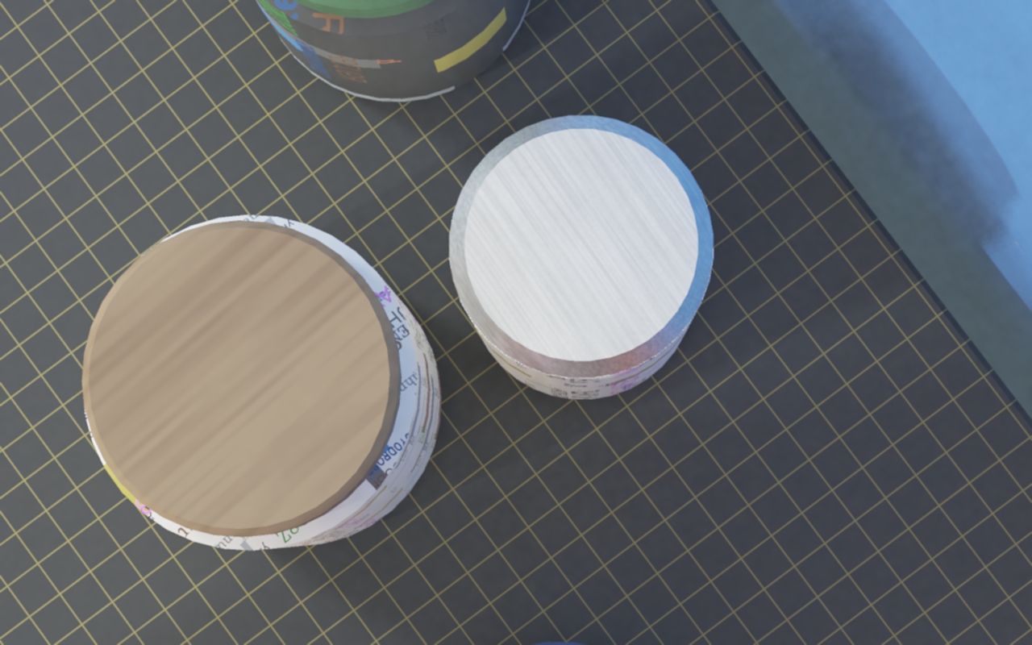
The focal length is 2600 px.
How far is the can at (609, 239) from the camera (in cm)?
64.5
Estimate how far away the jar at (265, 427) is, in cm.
64.6
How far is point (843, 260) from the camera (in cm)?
76.6
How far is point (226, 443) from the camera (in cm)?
63.0
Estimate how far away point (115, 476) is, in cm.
63.2
